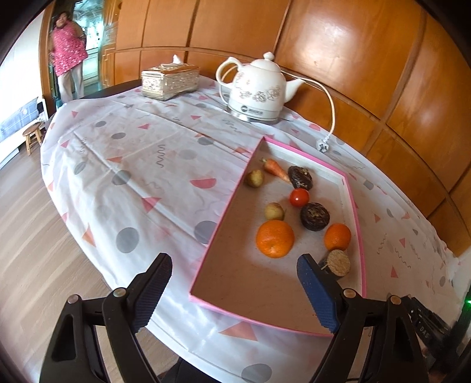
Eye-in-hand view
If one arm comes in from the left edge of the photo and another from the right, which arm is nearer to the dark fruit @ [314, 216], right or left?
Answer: right
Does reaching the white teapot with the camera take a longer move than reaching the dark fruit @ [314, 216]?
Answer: yes
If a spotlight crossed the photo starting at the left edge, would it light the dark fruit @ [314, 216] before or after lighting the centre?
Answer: after
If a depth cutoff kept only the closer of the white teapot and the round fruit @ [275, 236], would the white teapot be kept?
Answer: no
